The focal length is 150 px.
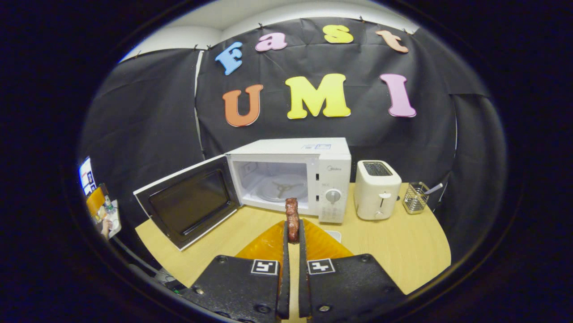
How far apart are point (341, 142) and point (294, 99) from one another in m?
0.450

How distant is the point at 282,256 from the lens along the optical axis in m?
0.075

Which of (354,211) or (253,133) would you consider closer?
(354,211)

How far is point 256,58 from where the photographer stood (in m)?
0.710

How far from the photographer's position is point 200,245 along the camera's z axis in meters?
0.330

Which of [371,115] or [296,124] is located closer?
[371,115]

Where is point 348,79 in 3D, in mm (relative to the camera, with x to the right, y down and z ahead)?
(337, -533, 604)

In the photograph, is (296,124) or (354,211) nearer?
(354,211)

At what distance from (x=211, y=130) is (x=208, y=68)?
0.597 m

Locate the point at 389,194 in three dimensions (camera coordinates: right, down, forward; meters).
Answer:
(0.306, 0.101, 0.346)

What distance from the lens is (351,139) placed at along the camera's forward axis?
71.6 centimetres

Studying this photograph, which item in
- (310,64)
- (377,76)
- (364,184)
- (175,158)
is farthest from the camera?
(175,158)

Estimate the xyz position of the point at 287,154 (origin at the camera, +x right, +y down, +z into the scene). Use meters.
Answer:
(-0.001, -0.034, 0.406)

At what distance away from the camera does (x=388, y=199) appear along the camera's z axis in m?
0.353

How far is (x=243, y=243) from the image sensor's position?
36.0 centimetres

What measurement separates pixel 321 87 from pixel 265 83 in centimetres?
34.8

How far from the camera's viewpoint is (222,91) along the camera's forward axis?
2.670ft

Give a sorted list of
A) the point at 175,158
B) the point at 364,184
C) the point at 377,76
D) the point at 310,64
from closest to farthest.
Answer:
the point at 364,184 → the point at 377,76 → the point at 310,64 → the point at 175,158

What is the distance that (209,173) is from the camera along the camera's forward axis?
0.422 meters

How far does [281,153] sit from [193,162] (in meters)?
0.902

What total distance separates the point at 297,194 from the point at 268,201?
11.4 cm

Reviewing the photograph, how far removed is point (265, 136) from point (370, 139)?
622mm

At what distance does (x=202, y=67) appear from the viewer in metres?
0.753
